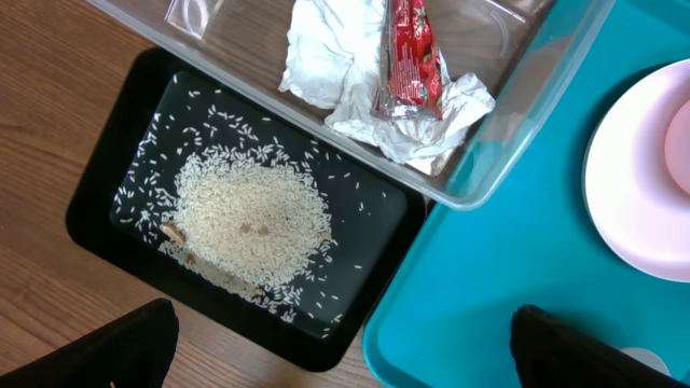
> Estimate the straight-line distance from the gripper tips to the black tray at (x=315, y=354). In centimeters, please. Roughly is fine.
Distance is 26 centimeters.
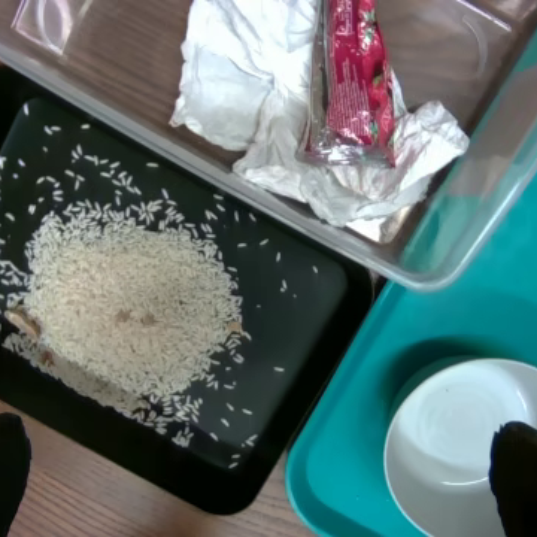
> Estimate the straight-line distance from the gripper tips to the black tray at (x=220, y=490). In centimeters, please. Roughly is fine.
Distance is 26 centimeters.
